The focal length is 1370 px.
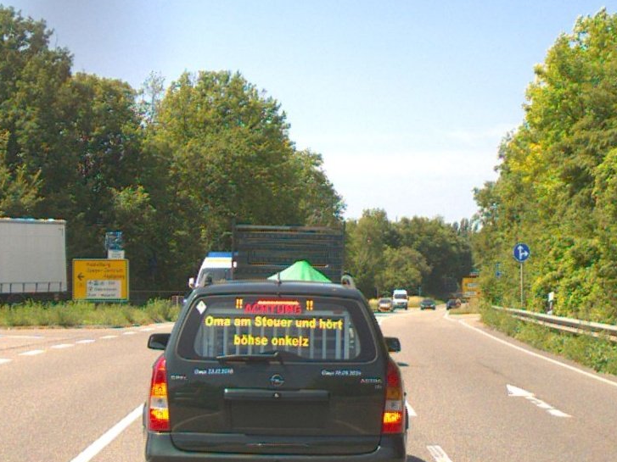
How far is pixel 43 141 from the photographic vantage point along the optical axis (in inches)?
2801

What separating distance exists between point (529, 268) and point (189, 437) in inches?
1798

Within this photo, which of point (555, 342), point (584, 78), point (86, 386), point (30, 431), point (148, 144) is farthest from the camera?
point (148, 144)

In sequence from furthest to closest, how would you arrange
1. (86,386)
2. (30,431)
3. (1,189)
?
(1,189), (86,386), (30,431)

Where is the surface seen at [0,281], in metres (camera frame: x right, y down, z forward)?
(-12.21, 1.89, 54.30)

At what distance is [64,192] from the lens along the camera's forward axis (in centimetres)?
6981

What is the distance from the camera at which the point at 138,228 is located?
77.3 meters

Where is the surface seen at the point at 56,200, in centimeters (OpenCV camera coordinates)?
(-1283, -146, 6994)

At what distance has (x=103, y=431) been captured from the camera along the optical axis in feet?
42.8

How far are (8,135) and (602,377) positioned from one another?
155 feet

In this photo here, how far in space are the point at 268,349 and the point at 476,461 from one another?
11.5 feet

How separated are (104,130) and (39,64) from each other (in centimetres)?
817

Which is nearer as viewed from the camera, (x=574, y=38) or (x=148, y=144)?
(x=574, y=38)

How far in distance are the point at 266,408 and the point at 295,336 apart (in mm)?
547

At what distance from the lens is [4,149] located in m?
74.1

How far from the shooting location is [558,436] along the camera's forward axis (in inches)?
521

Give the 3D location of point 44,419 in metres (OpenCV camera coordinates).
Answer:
(-2.71, 1.84, 14.02)

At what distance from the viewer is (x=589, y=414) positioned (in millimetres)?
15586

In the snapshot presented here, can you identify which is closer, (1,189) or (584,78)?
(584,78)

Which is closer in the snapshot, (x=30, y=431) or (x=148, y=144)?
(x=30, y=431)

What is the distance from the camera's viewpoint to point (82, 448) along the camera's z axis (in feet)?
38.5

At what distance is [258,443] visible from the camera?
786 cm

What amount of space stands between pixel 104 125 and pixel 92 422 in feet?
220
